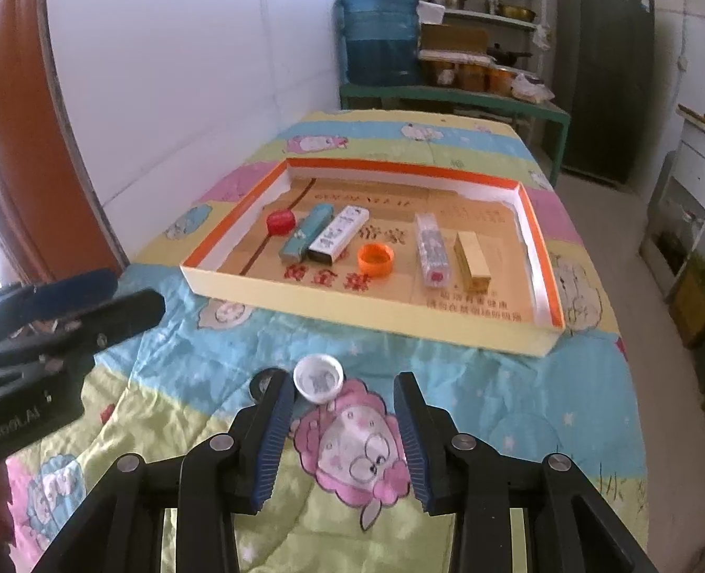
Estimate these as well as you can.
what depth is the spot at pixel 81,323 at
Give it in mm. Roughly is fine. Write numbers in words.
Eighty-nine millimetres
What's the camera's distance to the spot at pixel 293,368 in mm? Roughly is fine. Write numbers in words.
Two hundred ten millimetres
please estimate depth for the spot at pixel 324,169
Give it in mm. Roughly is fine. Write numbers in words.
Three hundred ninety-eight millimetres
